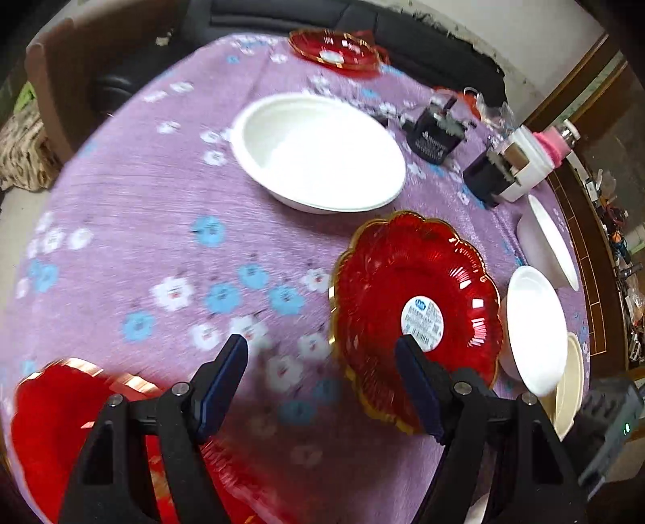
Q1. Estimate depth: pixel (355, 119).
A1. around 0.185 meters

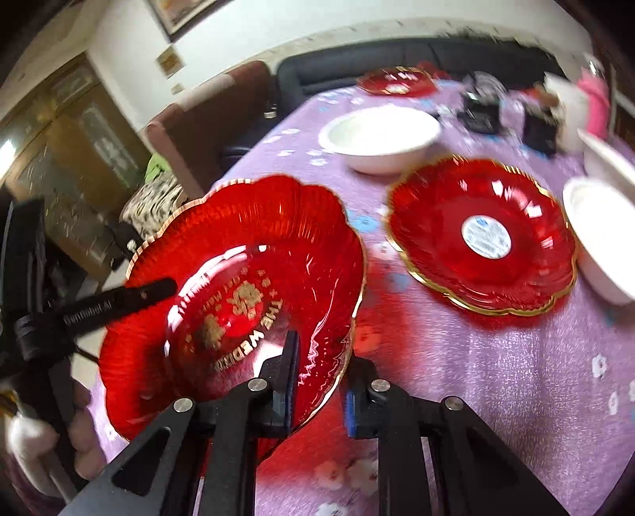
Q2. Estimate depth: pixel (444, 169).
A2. around 0.186 meters

